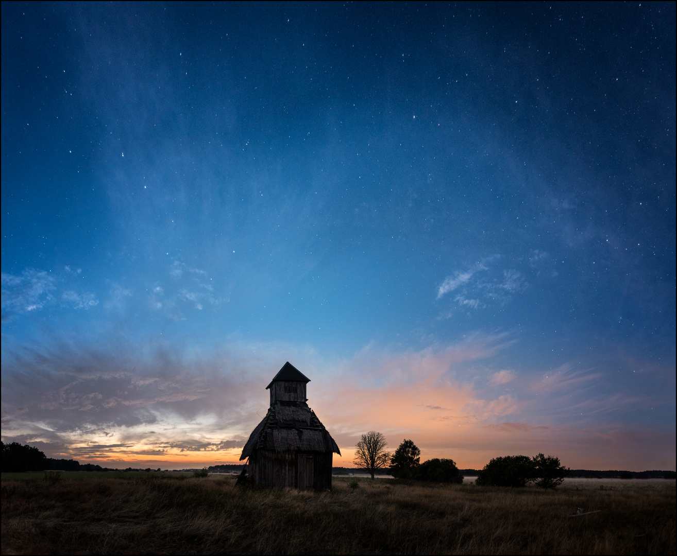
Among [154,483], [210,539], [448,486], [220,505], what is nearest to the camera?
[210,539]

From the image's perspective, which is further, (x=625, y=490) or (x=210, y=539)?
(x=625, y=490)

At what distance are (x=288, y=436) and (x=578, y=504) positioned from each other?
17565 mm

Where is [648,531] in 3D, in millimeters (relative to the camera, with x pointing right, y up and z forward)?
(8984, -7356, 10297)

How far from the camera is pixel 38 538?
344 inches

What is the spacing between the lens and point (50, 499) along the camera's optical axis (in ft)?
37.9

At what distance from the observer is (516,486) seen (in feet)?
115

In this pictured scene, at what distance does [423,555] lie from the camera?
374 inches

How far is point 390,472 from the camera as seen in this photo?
5200 cm

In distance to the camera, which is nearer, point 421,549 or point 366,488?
point 421,549

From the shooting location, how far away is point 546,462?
115 ft

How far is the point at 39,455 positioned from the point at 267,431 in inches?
728

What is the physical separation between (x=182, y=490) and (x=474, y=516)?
41.1ft

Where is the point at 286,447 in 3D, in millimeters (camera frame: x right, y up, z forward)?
(-3720, -12039, 25266)

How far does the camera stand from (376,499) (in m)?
19.9

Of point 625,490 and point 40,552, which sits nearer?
point 40,552

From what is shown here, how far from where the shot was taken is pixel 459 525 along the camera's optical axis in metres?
12.8

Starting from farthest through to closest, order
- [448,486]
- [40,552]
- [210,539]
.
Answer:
[448,486] → [210,539] → [40,552]

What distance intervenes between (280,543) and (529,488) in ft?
107

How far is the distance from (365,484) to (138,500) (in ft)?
97.0

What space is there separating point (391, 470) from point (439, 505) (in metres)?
38.6

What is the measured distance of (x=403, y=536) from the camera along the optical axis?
11188 millimetres

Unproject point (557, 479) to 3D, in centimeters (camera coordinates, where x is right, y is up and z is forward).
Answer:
(2131, -1961, 3453)
